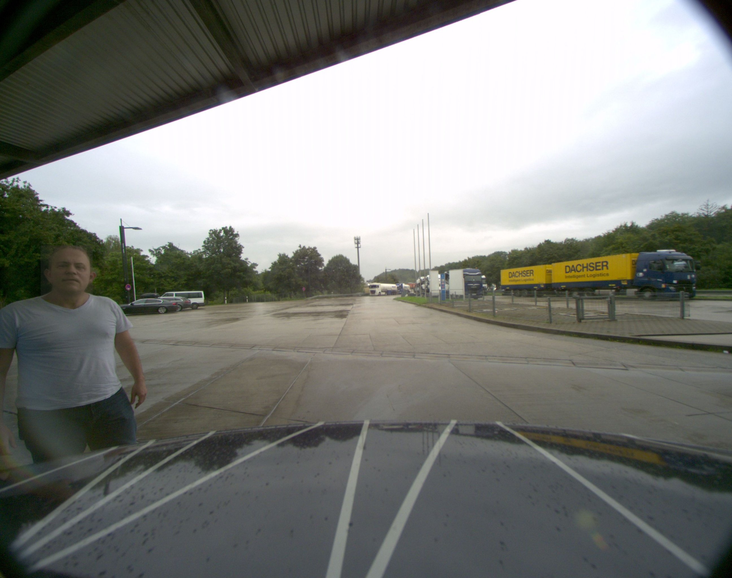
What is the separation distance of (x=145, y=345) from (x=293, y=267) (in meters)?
47.8

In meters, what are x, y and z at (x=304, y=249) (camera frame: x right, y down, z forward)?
(-14.49, -9.54, 58.58)

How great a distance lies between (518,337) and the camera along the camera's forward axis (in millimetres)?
8209

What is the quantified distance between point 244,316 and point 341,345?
13220 millimetres

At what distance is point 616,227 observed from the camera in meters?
40.5

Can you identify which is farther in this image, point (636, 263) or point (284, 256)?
point (284, 256)

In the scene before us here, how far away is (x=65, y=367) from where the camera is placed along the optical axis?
1425mm

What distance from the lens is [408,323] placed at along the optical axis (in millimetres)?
12169

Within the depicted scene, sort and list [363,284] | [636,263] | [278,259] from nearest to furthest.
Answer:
1. [636,263]
2. [278,259]
3. [363,284]

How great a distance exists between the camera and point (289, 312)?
20.5 m

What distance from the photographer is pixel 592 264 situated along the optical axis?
24.9m

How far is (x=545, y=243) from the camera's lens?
5377 cm

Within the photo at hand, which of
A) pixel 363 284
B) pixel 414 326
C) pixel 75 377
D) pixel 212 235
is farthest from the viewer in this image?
pixel 363 284

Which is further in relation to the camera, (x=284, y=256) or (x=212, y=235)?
(x=284, y=256)

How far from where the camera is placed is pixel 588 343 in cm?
703

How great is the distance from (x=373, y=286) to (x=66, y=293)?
69366mm

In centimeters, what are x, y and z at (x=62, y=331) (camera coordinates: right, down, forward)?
(-178, 23, 150)

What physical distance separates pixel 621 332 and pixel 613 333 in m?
0.34

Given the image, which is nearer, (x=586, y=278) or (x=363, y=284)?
(x=586, y=278)

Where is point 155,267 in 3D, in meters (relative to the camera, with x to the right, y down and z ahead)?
(-31.43, -3.57, 38.12)

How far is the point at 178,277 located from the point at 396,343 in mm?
42661

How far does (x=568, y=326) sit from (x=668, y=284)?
19.2 m

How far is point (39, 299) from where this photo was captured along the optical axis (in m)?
1.35
